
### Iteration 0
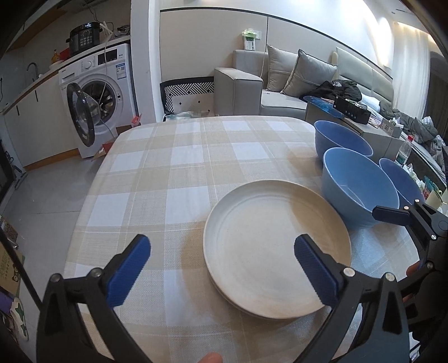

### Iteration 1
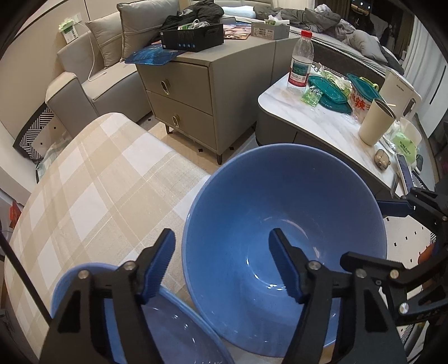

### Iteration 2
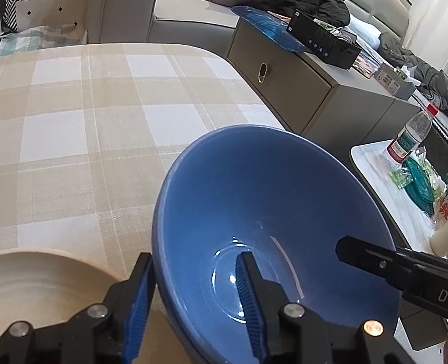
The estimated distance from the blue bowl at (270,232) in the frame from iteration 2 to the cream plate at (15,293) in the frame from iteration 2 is 200 mm.
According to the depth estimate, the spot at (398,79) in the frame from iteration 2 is 685 mm from the camera.
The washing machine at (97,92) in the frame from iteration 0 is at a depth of 829 mm.
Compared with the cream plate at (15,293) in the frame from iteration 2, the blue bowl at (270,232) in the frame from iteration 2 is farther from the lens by 77 mm.
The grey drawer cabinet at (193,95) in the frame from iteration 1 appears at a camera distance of 469 mm.
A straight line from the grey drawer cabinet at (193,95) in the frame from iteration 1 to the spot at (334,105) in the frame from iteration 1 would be 472 mm long.
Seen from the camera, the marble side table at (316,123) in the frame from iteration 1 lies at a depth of 400 mm.
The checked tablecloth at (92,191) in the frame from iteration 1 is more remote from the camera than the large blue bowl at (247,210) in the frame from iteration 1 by 67 mm.
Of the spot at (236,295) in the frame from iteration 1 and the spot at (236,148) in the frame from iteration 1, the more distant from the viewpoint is the spot at (236,148) in the frame from iteration 1.
